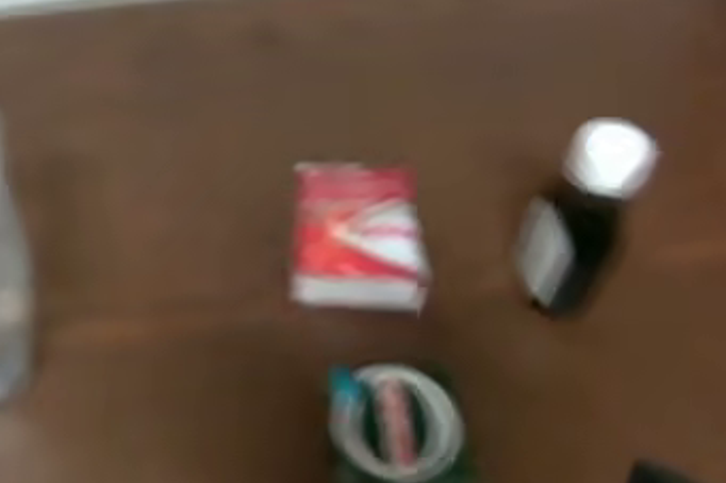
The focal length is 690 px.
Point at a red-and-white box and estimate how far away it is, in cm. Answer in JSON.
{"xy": [358, 237], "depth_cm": 37.8}
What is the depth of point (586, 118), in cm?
49.1
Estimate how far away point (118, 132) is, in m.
0.490
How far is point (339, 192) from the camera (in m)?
0.397
